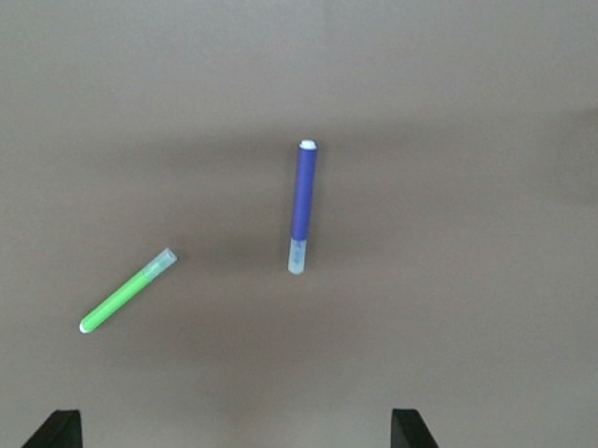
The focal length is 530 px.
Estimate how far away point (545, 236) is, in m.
0.517
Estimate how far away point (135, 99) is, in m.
0.472
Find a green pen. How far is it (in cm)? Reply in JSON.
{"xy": [165, 259], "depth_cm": 52.1}
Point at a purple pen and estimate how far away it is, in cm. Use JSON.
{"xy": [307, 153], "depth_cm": 47.8}
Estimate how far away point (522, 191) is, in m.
0.501
